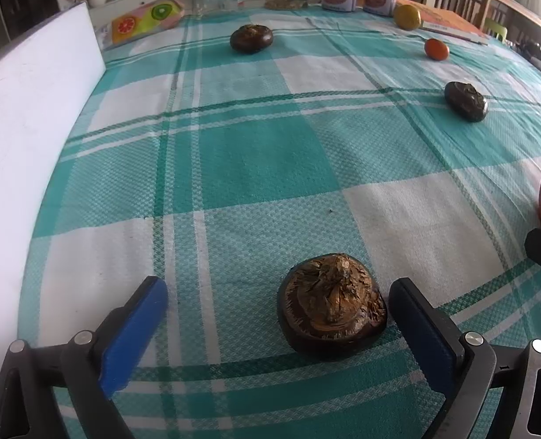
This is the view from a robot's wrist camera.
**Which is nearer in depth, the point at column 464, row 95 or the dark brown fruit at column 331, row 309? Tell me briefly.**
The dark brown fruit at column 331, row 309 sits closer.

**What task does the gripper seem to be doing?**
Picking up a round object

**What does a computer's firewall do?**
It monitors network traffic and blocks connections that its rules don't allow.

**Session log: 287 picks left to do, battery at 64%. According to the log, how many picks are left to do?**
287 picks

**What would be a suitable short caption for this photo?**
A gripper reaches toward a dark, round, wrinkled object on a checked cloth.

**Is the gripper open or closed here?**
The gripper is open.

